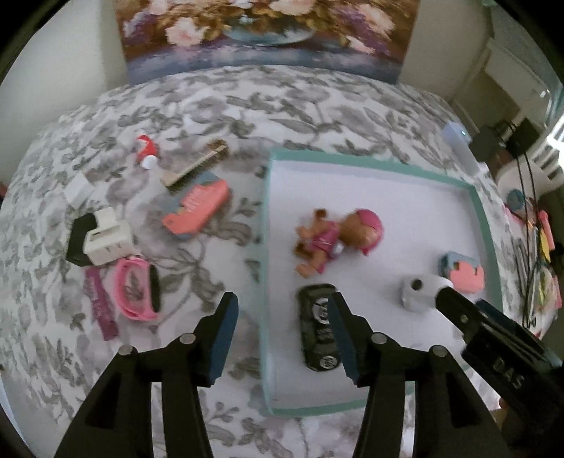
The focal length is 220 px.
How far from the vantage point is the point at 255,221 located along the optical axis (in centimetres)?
20.7

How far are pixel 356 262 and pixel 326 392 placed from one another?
12.4 cm

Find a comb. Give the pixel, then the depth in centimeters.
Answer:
[197, 165], 20.7 centimeters

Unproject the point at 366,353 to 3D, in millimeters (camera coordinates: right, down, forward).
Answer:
(33, 43, 71)

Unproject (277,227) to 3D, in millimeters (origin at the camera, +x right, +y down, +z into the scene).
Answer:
(-4, -14, 203)

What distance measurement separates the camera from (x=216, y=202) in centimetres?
19.5

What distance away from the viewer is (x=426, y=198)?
0.229m

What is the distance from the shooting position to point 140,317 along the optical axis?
15.4 centimetres

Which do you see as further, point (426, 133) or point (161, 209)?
point (426, 133)

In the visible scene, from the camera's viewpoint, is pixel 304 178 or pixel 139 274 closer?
pixel 139 274

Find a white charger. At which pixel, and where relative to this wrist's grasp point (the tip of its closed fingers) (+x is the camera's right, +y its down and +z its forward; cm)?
(102,240), offset (-16.8, -3.7, 2.3)

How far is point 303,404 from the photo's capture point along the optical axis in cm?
15.0

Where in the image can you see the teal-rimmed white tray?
(373, 165)

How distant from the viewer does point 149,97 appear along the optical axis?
28.2 centimetres

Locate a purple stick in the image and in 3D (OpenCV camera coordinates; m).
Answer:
[100,306], at (-0.183, 0.065, 0.155)

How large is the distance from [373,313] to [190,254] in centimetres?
17.9

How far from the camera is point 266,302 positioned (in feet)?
0.574

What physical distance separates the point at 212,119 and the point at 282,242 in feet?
0.660

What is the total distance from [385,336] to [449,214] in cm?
24.9

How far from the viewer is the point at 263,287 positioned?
0.531 feet

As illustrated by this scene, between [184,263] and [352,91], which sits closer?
[184,263]

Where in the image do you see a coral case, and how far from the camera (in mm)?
(197, 211), 186 mm

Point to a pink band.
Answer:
(135,288)
